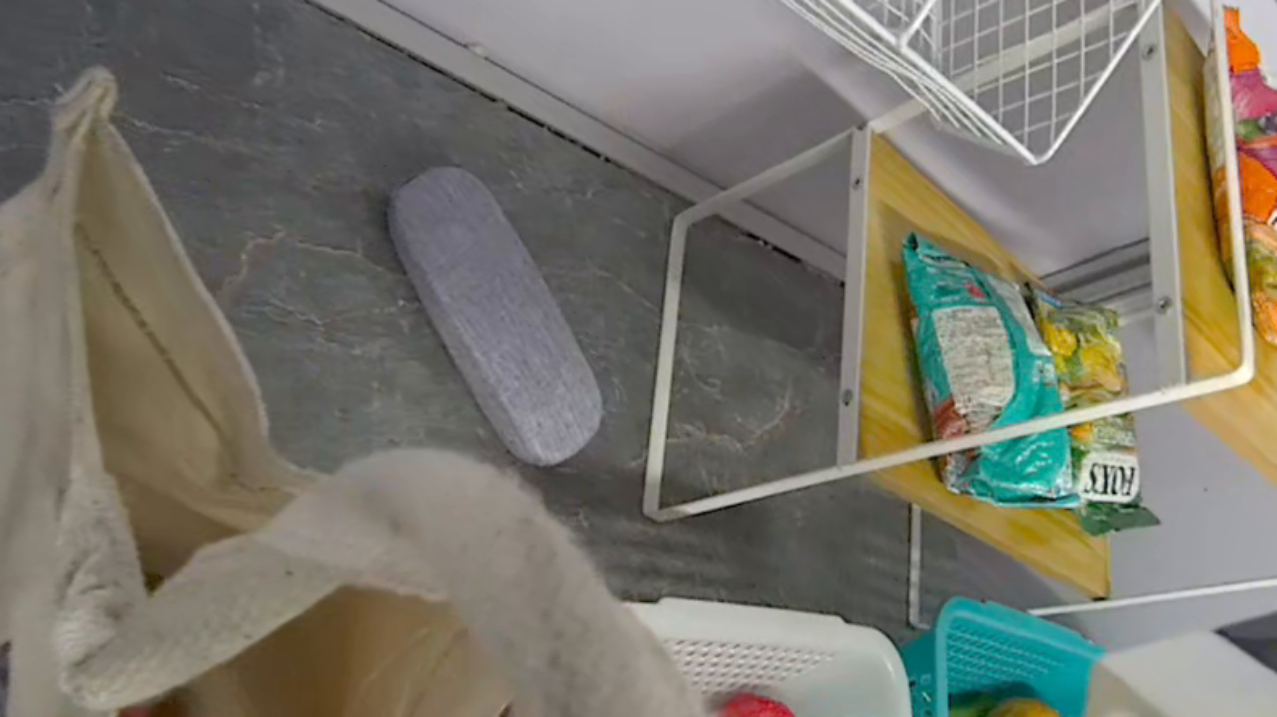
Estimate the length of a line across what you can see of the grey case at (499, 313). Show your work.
Actual size ≈ 6.4 cm
Edge pixels: (446, 343), (547, 287)
Apparent size = sqrt((547 - 446)^2 + (343 - 287)^2) = 115 px
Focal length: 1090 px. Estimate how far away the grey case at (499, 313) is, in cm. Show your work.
Distance = focal length * actual size / apparent size = 1090 * 6.4 / 115 = 60.7 cm
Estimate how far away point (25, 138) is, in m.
0.461
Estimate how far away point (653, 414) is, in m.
0.698
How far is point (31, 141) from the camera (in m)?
0.462
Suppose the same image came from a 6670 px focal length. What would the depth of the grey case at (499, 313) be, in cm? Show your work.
Distance = focal length * actual size / apparent size = 6670 * 6.4 / 115 = 371.2 cm
